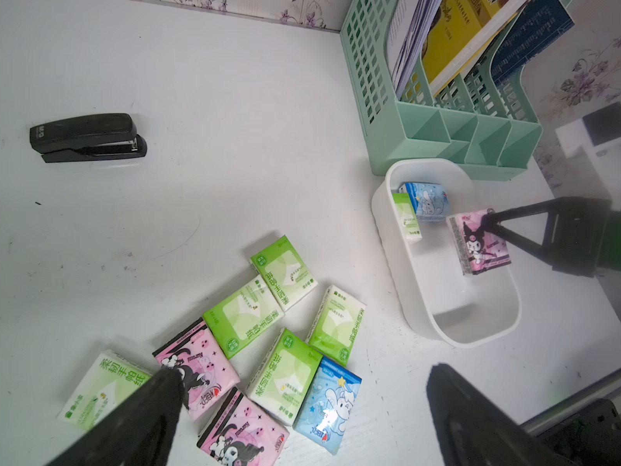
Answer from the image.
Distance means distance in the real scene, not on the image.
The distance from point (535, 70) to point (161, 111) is 0.865 meters.
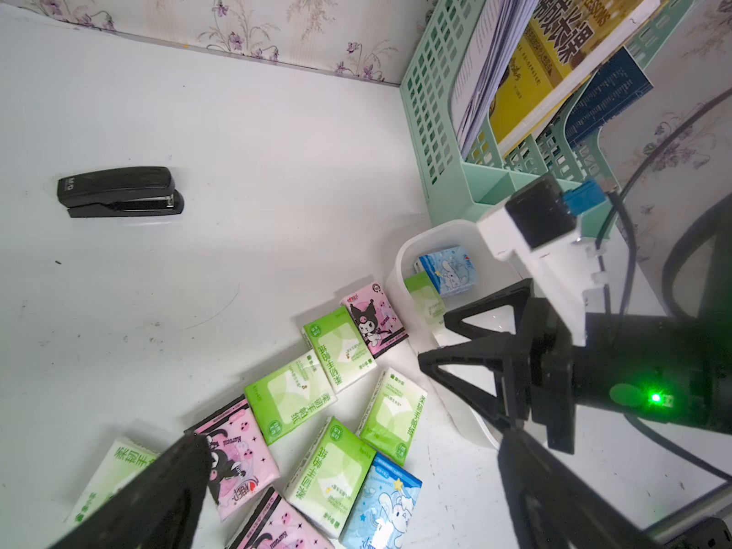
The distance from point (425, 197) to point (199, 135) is 0.335 meters.
